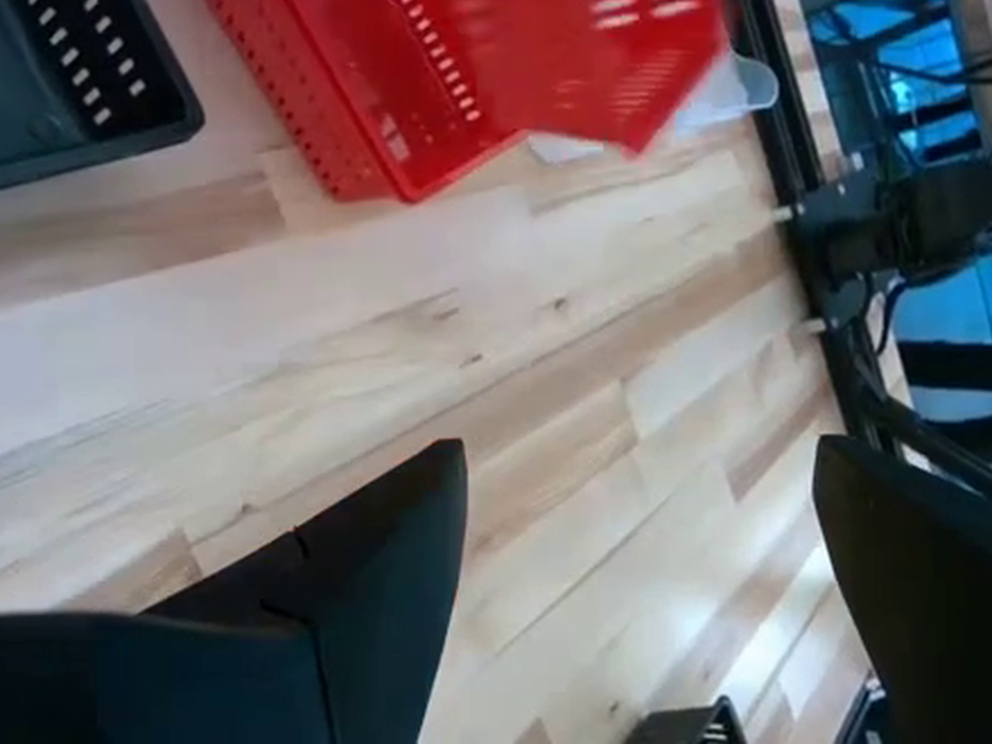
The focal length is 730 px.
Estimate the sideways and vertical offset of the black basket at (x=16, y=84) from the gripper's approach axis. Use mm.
201mm to the left; 54mm up

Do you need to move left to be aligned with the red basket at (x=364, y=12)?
Yes

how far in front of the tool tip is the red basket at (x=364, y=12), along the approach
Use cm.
29cm

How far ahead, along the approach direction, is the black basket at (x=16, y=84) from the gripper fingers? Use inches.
6in

